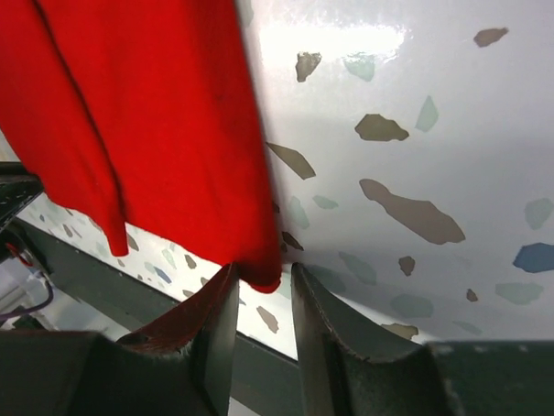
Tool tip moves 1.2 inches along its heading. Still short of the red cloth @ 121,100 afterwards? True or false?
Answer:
true
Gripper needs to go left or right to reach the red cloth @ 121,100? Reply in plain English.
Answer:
The red cloth @ 121,100 lies to the gripper's left.
